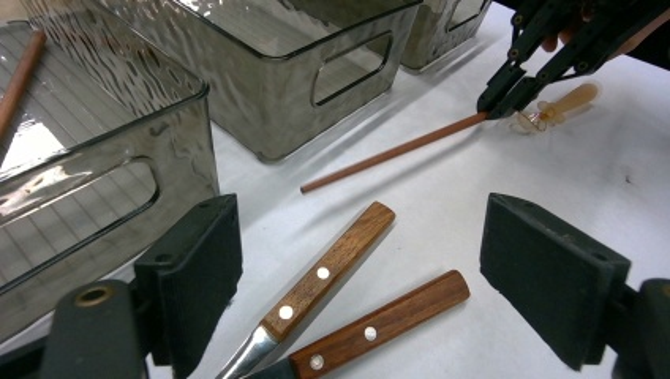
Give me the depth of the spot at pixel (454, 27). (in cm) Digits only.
33.3
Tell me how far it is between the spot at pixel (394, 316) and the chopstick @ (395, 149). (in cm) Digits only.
12.1
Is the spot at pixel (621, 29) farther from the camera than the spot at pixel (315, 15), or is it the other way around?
spot at pixel (315, 15)
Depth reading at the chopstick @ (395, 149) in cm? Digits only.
24.2
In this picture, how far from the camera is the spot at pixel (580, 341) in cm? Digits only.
6.9
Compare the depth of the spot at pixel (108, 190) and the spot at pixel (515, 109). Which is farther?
spot at pixel (515, 109)
